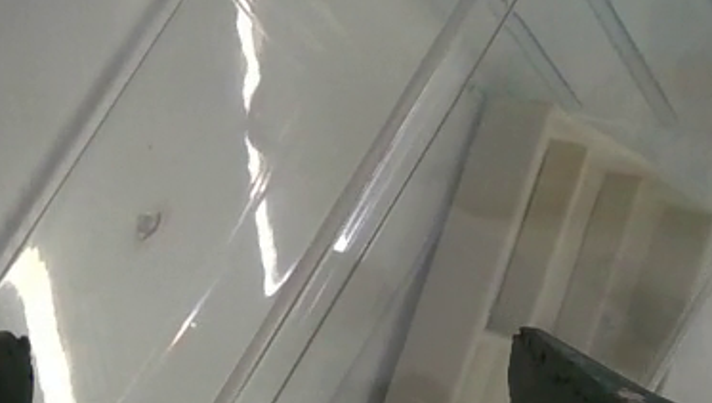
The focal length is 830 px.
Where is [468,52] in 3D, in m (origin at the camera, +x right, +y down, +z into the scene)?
(0.039, -0.052, 0.299)

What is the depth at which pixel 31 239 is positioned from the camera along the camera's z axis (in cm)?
20.7

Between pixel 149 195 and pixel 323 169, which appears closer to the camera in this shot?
pixel 149 195

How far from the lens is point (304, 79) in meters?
0.254

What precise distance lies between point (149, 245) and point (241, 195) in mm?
33

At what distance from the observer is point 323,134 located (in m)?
0.264

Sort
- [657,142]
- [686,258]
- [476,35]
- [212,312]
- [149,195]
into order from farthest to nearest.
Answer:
1. [686,258]
2. [657,142]
3. [476,35]
4. [212,312]
5. [149,195]

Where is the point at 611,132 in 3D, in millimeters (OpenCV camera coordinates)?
(109, -29, 371)

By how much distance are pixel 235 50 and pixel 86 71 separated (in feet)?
0.150

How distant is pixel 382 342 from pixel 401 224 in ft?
0.146

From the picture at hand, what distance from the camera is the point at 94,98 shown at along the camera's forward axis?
21.1 cm

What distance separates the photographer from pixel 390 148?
0.285 metres

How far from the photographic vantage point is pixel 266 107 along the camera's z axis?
0.247 meters

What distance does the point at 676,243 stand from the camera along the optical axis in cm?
43.0

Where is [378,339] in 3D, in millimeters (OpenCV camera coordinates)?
(8, 51, 302)

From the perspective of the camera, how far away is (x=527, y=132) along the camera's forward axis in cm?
33.1

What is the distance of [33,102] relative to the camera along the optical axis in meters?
0.200

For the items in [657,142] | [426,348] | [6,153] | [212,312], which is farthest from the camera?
[657,142]

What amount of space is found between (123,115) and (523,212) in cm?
18.2

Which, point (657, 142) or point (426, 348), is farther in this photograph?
point (657, 142)

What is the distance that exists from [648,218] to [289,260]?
0.212 meters

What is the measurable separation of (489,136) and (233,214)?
114mm

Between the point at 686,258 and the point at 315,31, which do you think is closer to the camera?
the point at 315,31
